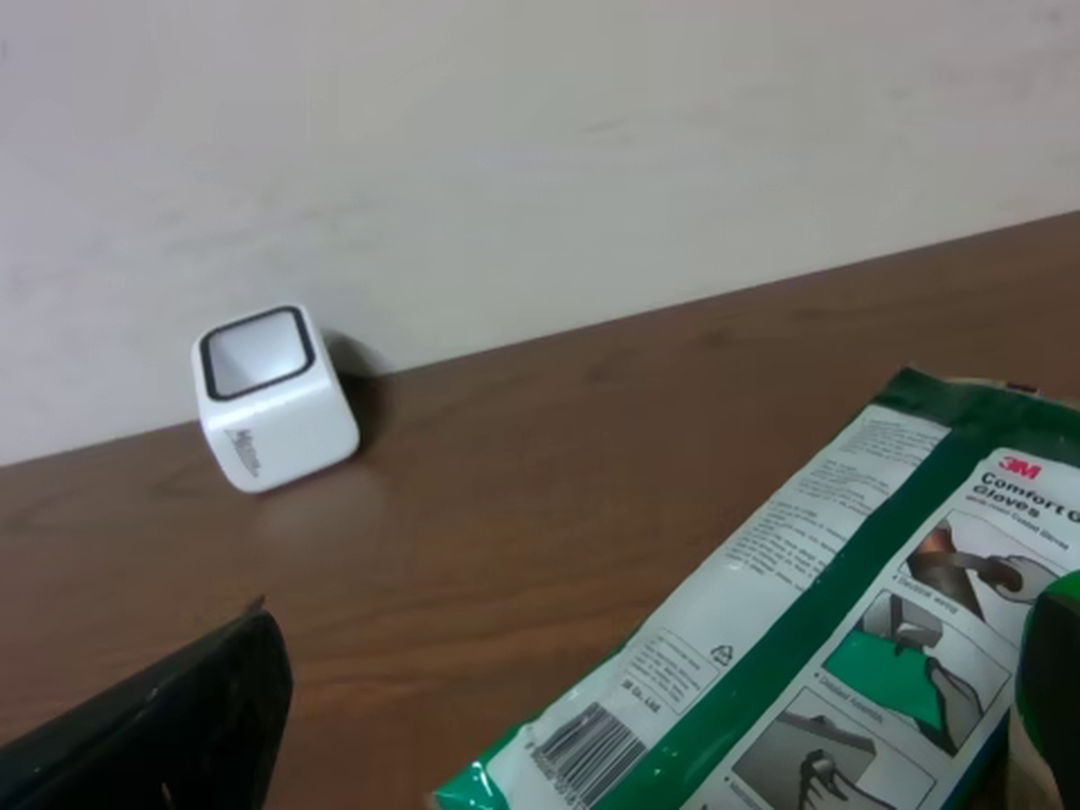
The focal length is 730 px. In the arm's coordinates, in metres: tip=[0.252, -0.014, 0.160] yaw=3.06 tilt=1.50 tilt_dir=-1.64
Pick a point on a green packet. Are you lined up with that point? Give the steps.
Green packet: at (806, 689)
Spot straight below the gripper: below the picture
Gap right in the picture ≈ 0.026 m
Gap up in the picture ≈ 0.107 m
Picture right, in the arm's axes = (cos(yaw), sin(yaw)) = (cos(3.06), sin(3.06)) = (-0.997, 0.082)
Picture up, in the arm's axes = (-sin(yaw), cos(yaw)) = (-0.082, -0.997)
Move = gap right × picture right + gap up × picture up = 0.026 × (-0.997, 0.082) + 0.107 × (-0.082, -0.997) = (-0.035, -0.105) m
Target = tip + move = (0.252, -0.014) + (-0.035, -0.105) = (0.217, -0.119) m
Length of the move = √((-0.035)² + (-0.105)²) = 0.111 m
Lined up (within 0.02 m)? 0.111 ≥ 0.02, so no
